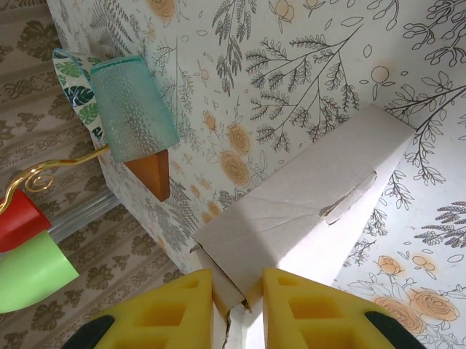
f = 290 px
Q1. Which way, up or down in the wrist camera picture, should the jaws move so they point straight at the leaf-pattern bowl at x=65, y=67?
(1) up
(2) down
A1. 1

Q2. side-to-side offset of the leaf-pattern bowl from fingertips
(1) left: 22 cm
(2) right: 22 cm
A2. 1

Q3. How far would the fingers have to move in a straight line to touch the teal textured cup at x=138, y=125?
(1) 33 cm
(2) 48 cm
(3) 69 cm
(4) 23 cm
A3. 4

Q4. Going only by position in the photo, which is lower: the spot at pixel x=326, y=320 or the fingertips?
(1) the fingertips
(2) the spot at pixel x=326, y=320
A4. 2

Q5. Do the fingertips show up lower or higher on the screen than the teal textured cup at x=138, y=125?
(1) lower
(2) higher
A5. 1

